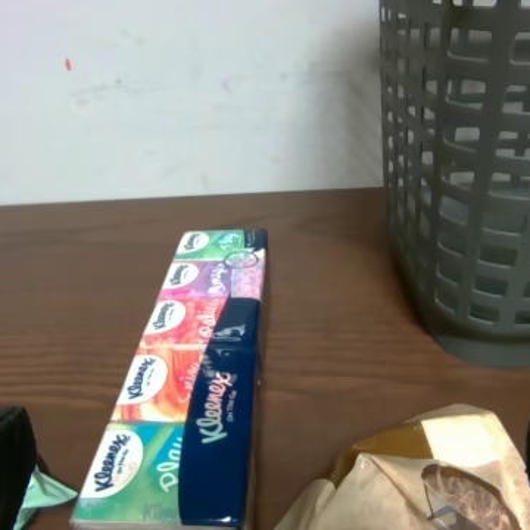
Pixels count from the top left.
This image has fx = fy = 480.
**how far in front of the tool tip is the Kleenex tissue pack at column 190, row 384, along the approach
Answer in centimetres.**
13.4 centimetres

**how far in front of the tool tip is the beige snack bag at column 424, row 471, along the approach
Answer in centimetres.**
7.4 centimetres

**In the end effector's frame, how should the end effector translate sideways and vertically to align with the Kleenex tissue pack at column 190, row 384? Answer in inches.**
left by 1.5 inches, then down by 4.0 inches

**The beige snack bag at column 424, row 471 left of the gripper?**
nope

